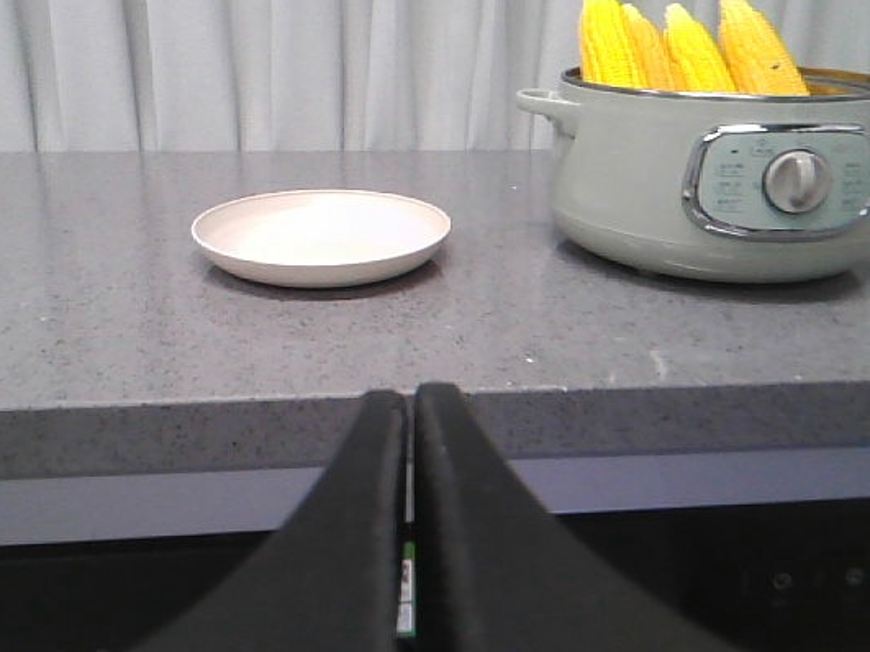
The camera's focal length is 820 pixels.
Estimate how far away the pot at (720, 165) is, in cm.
53.8
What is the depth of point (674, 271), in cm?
55.1
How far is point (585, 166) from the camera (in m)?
0.579
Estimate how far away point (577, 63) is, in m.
1.004
